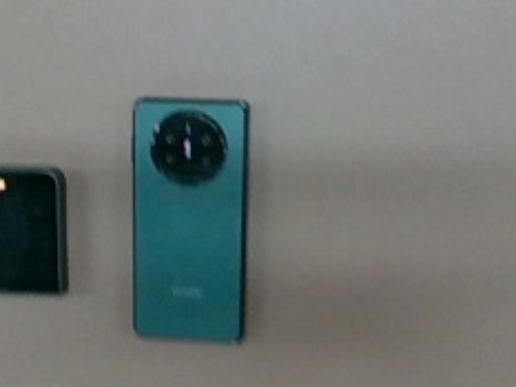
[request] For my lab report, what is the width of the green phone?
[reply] around 70 mm
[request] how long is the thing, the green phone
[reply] around 155 mm
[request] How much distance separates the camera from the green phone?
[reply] around 525 mm
